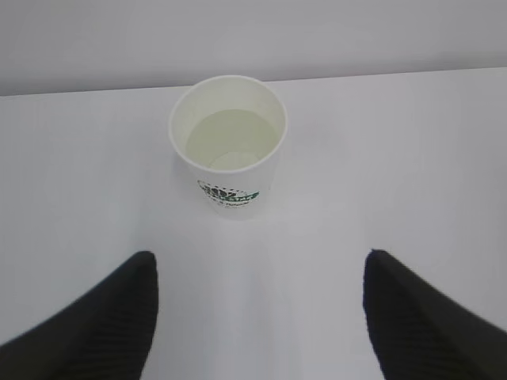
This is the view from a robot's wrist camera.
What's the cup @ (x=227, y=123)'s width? 0.083 m.
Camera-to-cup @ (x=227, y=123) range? 0.343 m.
